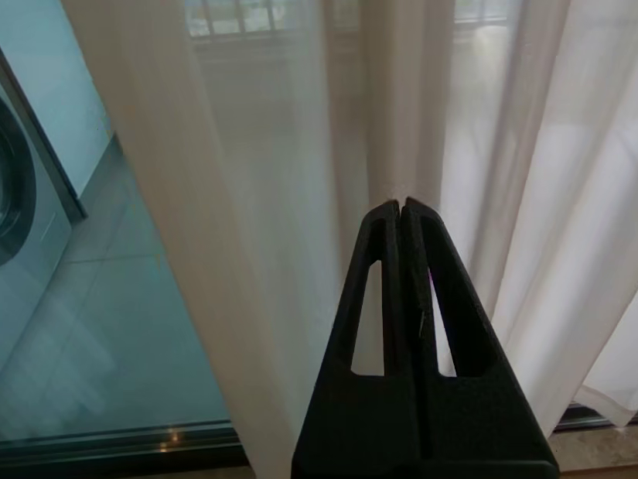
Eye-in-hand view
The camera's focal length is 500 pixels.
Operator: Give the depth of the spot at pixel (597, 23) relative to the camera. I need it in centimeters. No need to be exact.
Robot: 43
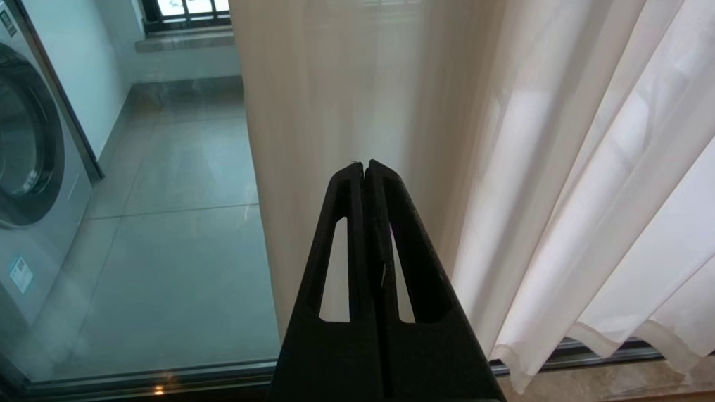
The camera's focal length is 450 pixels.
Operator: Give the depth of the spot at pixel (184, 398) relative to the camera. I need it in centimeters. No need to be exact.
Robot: 80
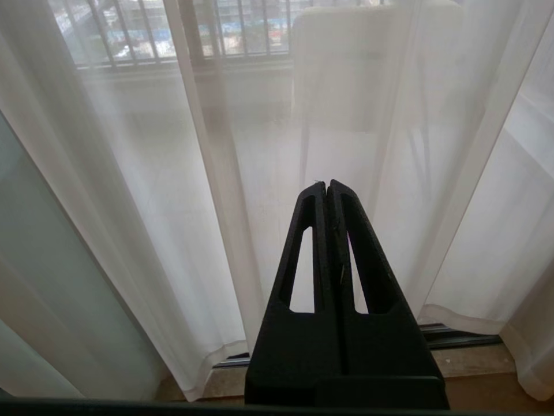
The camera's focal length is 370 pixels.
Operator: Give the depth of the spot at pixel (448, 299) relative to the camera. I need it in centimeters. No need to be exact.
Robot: 91
